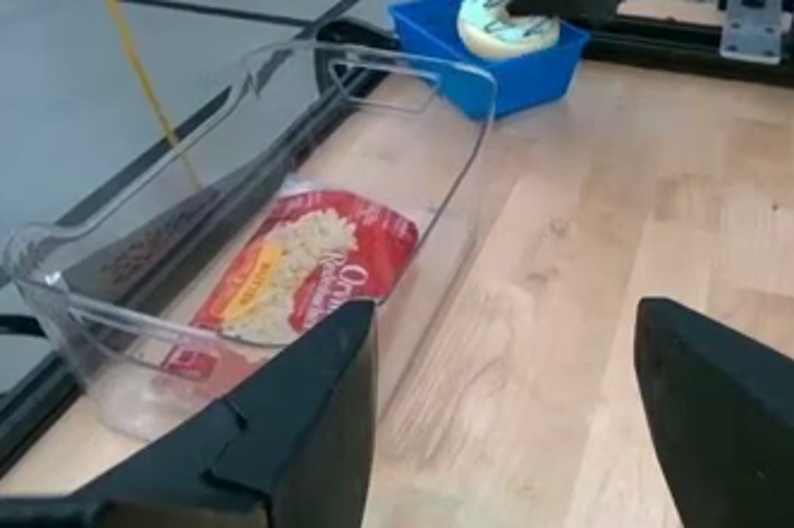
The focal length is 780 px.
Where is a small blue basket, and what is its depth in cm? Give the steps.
Location: (534, 75)
Opposite edges: (395, 24), (564, 89)
Size in the image = sqrt((564 - 395)**2 + (89 - 24)**2) = 181 px
Real size ~ 15.5 cm
Distance from the camera = focal length * real size / size in the image = 780 * 15.5 / 181 = 66.8 cm
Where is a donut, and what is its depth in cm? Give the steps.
Location: (503, 37)
Opposite edges: (457, 22), (558, 22)
Size in the image = 558 - 457 = 101 px
Real size ~ 8.0 cm
Distance from the camera = focal length * real size / size in the image = 780 * 8.0 / 101 = 61.8 cm
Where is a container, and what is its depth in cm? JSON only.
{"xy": [326, 118], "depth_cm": 61.3}
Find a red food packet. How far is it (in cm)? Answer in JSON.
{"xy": [326, 252], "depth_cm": 45.4}
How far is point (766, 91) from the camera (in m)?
0.66
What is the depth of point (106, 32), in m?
2.85
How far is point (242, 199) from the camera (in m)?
0.52
